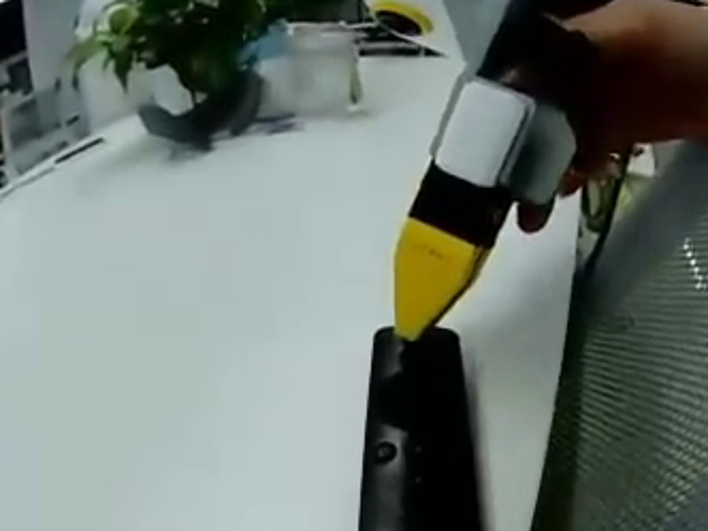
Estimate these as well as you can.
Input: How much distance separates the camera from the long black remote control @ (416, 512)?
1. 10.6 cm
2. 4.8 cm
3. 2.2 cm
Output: 1.
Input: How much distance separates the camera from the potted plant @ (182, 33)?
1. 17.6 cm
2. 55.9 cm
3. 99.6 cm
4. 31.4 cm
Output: 2.
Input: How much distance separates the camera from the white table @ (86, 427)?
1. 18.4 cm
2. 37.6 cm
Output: 1.
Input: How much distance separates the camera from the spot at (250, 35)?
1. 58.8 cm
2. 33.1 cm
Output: 1.
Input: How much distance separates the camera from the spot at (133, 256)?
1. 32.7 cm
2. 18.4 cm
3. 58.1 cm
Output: 1.
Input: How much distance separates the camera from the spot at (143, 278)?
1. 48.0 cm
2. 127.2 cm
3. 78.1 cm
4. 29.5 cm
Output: 4.
